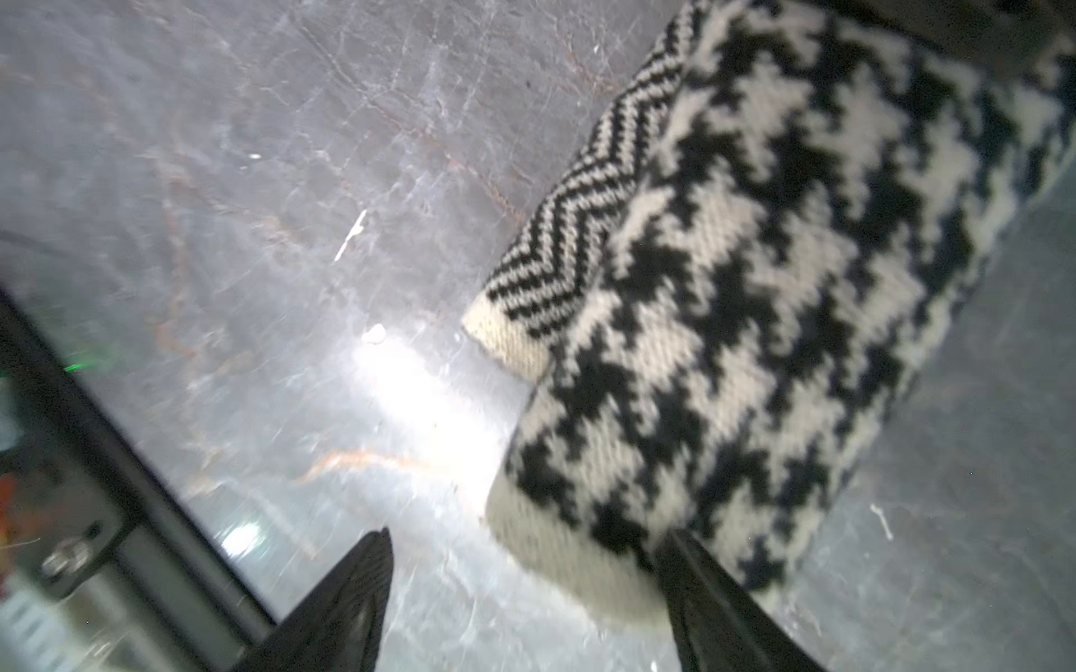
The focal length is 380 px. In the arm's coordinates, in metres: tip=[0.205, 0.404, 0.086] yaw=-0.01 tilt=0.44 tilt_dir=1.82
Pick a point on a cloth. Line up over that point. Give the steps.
Cloth: at (842, 164)
Spot straight below the gripper: (551, 446)
Offset right in the picture ≈ 0.080 m
Offset up in the picture ≈ 0.093 m
Picture right, in the arm's axes = (cos(yaw), sin(yaw)) = (cos(-0.01), sin(-0.01)) = (1.000, -0.010)
Picture up, in the arm's axes = (-sin(yaw), cos(yaw)) = (0.010, 1.000)
Move = offset right * picture right + offset up * picture up = 0.080 * (1.000, -0.010) + 0.093 * (0.010, 1.000) = (0.081, 0.092) m
New position = tip + move = (0.205, 0.404) + (0.081, 0.092) = (0.286, 0.496) m
Distance to move = sqrt(0.081^2 + 0.092^2) = 0.123 m
Lined up to begin with (within 0.02 m)? 0.123 >= 0.02, so no
